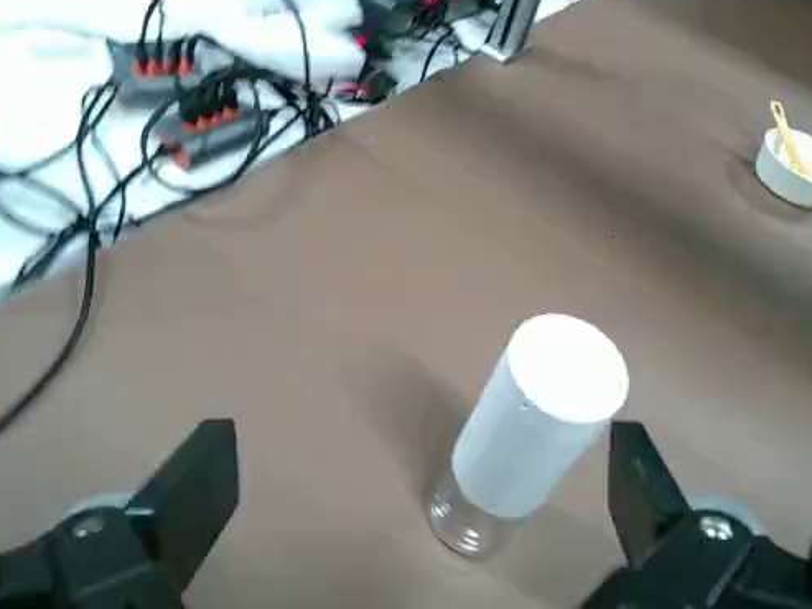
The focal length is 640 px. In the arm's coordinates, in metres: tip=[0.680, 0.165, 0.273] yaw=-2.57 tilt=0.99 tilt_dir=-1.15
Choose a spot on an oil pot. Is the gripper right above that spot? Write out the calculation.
Oil pot: pixel (532, 425)
Where the gripper would land: below the image
Gap right in the image ~ 0.067 m
Gap up in the image ~ 0.077 m
Image right, in the arm's axes = (cos(yaw), sin(yaw)) = (cos(-2.57), sin(-2.57)) = (-0.841, -0.541)
Image up, in the arm's axes = (-sin(yaw), cos(yaw)) = (0.541, -0.841)
Move = gap right * image right + gap up * image up = 0.067 * (-0.841, -0.541) + 0.077 * (0.541, -0.841) = (-0.015, -0.101) m
Target = tip + move = (0.680, 0.165) + (-0.015, -0.101) = (0.665, 0.064) m
Length of the move = sqrt((-0.015)**2 + (-0.101)**2) = 0.102 m
Lined up (within 0.02 m)? 0.102 >= 0.02, so no
